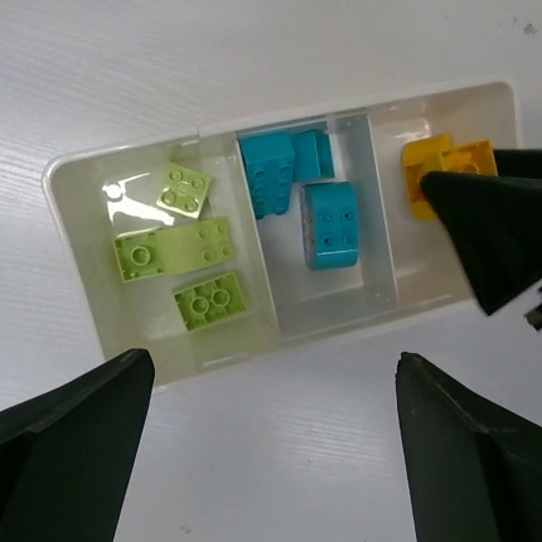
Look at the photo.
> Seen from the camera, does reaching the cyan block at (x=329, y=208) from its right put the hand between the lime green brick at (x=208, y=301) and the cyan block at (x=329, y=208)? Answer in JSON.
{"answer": "no"}
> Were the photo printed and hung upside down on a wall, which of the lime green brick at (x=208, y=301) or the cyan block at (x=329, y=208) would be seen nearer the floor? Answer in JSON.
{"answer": "the cyan block"}
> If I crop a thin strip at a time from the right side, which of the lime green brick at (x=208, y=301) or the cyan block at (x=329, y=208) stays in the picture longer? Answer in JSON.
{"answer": "the lime green brick"}
